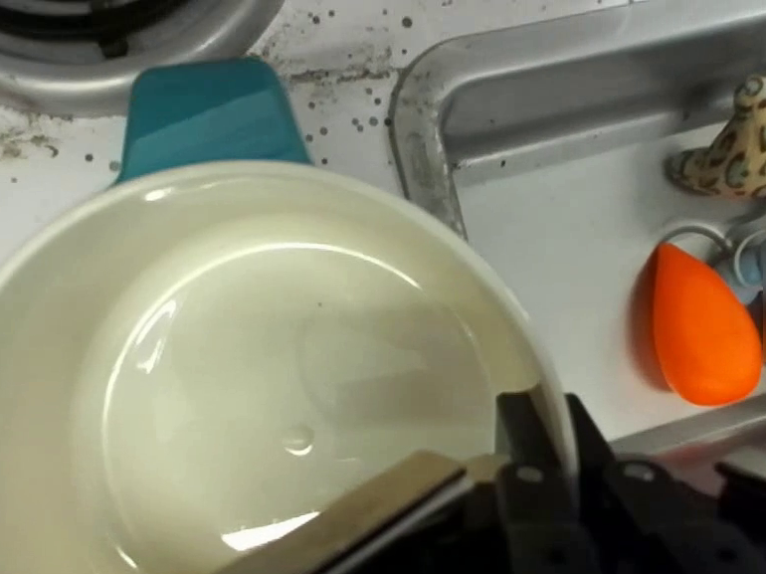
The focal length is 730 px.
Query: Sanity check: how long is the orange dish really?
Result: Around 6.6 centimetres
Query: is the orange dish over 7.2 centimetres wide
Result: No
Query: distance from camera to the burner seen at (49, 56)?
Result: Around 19.9 centimetres
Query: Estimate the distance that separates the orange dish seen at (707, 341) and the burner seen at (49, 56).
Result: Around 25.0 centimetres
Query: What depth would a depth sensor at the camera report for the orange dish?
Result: Around 29.7 centimetres
